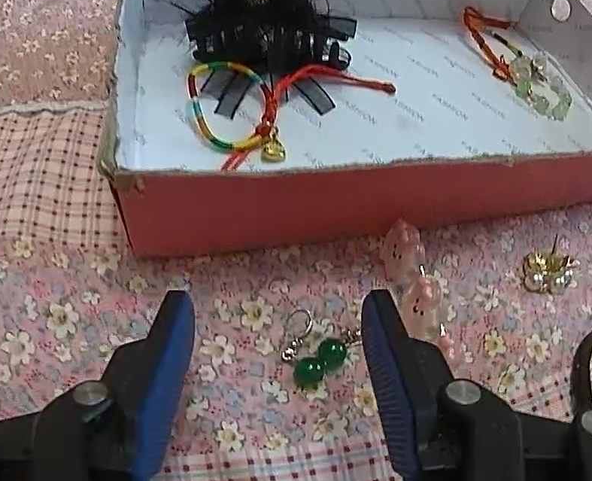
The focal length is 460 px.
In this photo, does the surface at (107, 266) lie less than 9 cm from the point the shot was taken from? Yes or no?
no
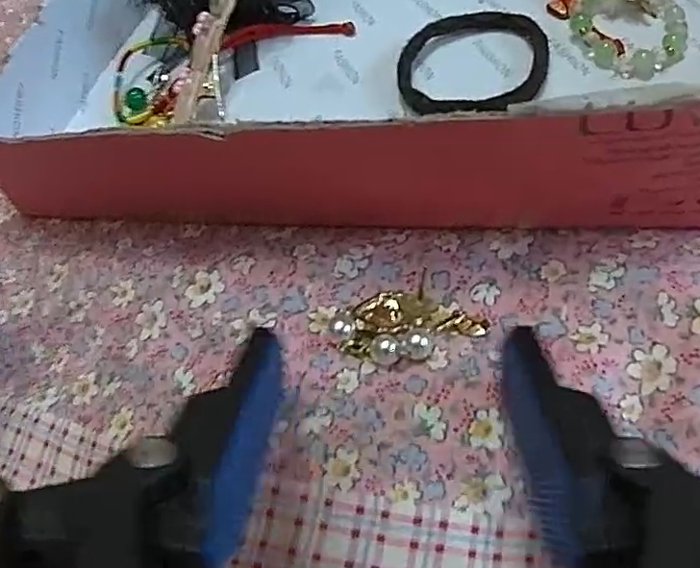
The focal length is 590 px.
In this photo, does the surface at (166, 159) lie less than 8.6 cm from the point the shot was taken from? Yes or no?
no
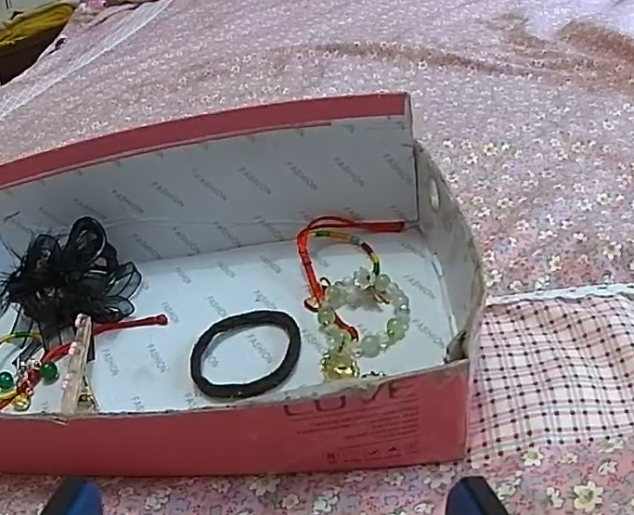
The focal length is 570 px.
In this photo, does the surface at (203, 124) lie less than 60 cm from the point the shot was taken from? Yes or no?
yes
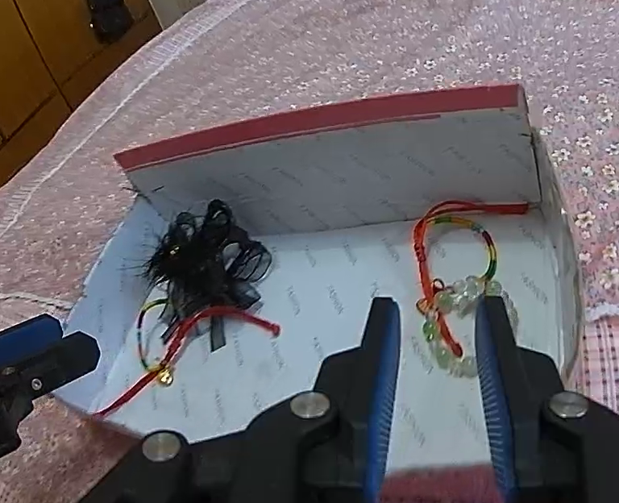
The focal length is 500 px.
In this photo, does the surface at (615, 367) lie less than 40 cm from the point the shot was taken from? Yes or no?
yes
